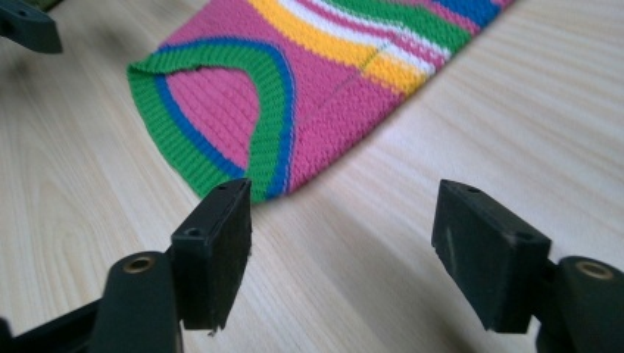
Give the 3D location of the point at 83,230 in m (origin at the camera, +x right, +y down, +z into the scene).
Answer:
(-0.128, 0.030, 0.178)

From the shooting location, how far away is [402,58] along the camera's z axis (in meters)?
0.155

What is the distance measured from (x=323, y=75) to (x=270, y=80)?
31 millimetres

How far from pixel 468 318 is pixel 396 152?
0.071 metres

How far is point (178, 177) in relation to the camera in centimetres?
17.4

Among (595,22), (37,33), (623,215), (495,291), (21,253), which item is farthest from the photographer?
(21,253)

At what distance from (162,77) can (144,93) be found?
0.62 inches

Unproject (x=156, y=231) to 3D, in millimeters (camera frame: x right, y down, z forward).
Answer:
(-79, 28, 163)

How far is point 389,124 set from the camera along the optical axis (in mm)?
150

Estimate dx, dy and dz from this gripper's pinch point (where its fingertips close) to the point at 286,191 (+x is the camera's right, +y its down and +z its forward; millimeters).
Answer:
(-20, 1, 33)

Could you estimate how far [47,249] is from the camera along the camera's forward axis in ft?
0.590

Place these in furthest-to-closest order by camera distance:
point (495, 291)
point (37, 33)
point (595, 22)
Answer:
1. point (37, 33)
2. point (595, 22)
3. point (495, 291)

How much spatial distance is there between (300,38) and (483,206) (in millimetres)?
145

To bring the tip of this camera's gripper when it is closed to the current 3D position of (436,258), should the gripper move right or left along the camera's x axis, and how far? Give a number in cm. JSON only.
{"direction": "right", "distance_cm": 3.8}

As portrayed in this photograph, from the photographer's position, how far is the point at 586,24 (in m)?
0.142

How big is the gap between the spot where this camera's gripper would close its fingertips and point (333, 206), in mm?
29

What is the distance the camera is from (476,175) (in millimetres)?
129

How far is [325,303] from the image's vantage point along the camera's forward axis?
0.125m

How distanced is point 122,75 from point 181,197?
0.125 meters

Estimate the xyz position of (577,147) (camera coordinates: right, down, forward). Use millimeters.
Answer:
(102, -11, 122)

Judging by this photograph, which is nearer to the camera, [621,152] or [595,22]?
[621,152]

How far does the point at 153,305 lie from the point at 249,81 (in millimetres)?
152

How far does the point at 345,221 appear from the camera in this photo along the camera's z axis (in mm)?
137

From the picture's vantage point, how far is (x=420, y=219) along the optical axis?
12.8 centimetres

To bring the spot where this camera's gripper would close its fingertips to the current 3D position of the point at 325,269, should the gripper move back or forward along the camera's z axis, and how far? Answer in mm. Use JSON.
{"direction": "forward", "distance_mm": 18}

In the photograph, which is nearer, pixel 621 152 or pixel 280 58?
pixel 621 152
